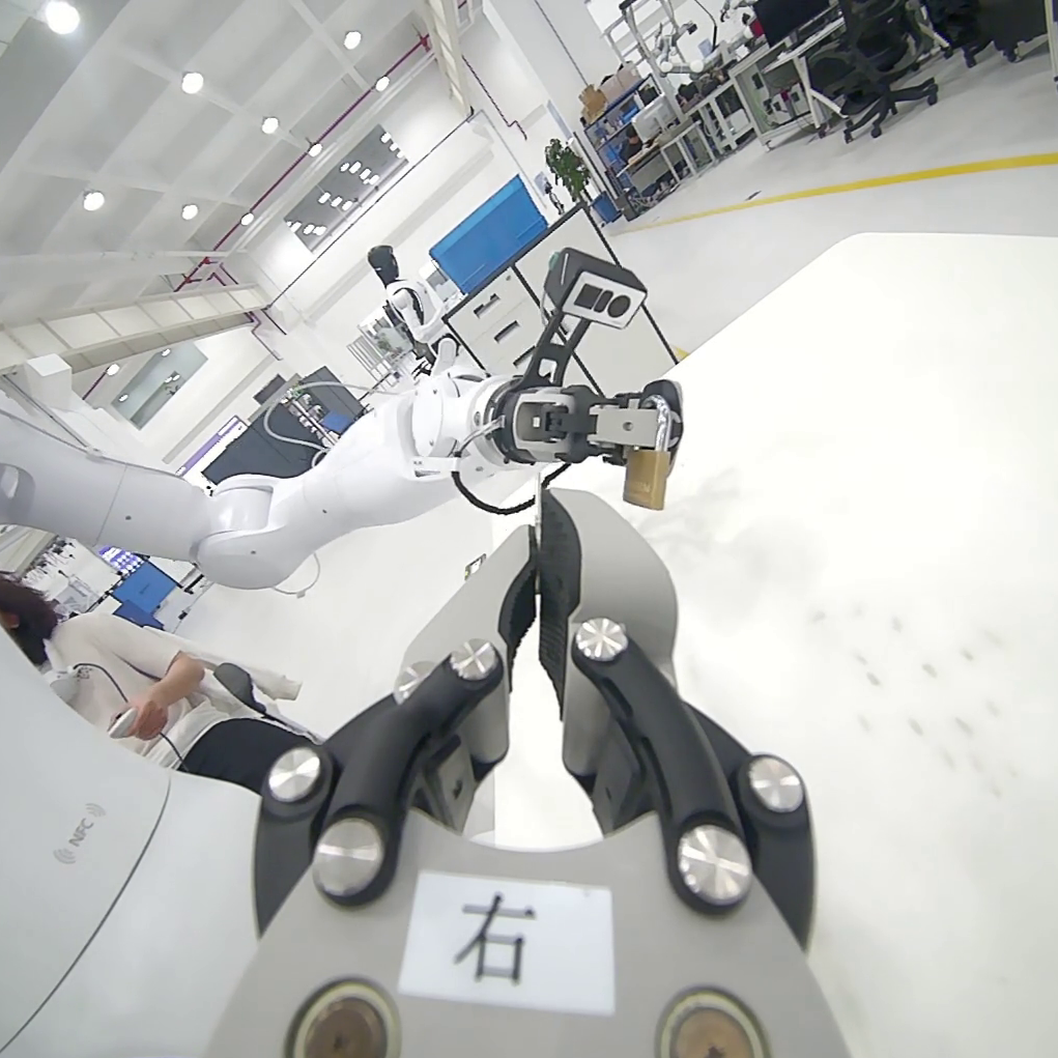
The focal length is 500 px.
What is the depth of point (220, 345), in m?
6.173
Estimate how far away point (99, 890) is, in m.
0.290
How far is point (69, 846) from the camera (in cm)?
29.0
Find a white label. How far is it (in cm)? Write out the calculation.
Location: (486, 940)
Opposite edges: (408, 932), (613, 953)
Size in pixels = √((613 - 408)² + (953 - 932)²) = 206 px
Actual size ≈ 2.7 cm
Depth = focal length · actual size / size in pixels = 500 · 2.7 / 206 = 6.6 cm
